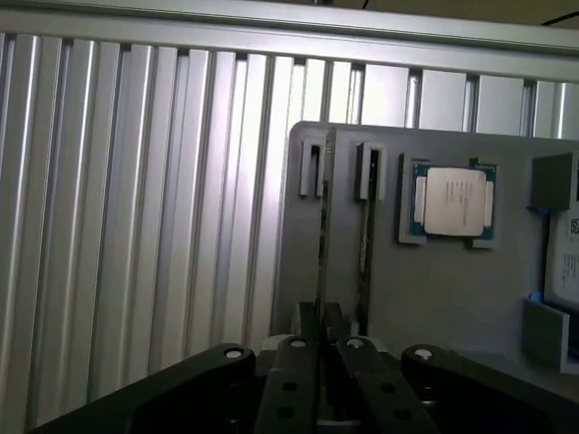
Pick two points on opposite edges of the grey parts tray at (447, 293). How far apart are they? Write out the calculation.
True size: about 17.1 cm
Opposite edges: (281, 248), (541, 268)
Size in the image = sqrt((541 - 281)^2 + (268 - 248)^2) = 261 px
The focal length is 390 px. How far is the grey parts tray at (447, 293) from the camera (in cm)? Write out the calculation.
Distance from the camera = focal length * true size / size in the image = 390 * 17.1 / 261 = 25.6 cm
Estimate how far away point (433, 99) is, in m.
0.266
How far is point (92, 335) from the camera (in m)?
0.261
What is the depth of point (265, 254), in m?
0.263
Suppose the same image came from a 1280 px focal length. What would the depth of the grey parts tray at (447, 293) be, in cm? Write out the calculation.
Distance from the camera = focal length * true size / size in the image = 1280 * 17.1 / 261 = 83.9 cm
